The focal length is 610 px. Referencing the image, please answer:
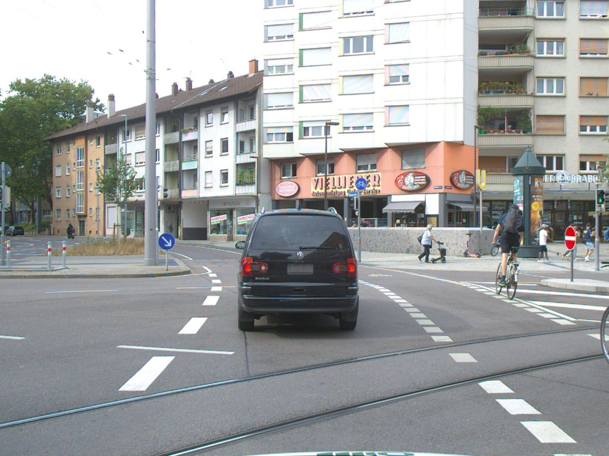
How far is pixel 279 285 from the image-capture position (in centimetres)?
789

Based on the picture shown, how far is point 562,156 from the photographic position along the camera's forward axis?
4523 cm

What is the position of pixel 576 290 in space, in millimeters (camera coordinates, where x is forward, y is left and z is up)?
(14424, -6490, -1422)

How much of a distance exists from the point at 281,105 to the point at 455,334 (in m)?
45.1

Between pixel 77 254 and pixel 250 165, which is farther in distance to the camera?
pixel 250 165

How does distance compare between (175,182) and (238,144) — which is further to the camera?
(175,182)

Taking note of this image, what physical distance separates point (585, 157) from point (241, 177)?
28815mm

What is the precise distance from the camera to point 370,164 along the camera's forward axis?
46656 mm

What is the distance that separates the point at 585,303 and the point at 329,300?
663 centimetres

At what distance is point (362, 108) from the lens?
149 feet

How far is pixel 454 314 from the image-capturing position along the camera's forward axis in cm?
1061

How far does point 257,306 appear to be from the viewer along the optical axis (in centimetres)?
802

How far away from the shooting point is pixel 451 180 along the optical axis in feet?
138

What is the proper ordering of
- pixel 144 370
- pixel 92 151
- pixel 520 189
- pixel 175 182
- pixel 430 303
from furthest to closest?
pixel 92 151 → pixel 175 182 → pixel 520 189 → pixel 430 303 → pixel 144 370

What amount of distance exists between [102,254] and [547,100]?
3282cm

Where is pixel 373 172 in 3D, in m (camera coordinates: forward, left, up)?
(46.09, -5.23, 3.98)

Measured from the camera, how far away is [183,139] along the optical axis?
63.0 metres

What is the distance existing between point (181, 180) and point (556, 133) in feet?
119

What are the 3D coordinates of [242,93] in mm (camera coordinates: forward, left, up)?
(54449, 5447, 11330)

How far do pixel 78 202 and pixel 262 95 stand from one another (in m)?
37.4

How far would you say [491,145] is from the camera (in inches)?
1753

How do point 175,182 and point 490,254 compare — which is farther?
point 175,182

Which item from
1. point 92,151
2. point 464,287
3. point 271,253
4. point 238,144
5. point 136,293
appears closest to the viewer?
point 271,253
